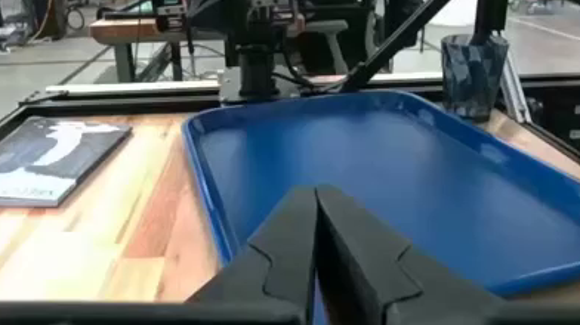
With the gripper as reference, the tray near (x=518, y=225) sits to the right.
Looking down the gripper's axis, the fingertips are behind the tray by 27.5 cm.
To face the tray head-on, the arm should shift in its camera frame down.
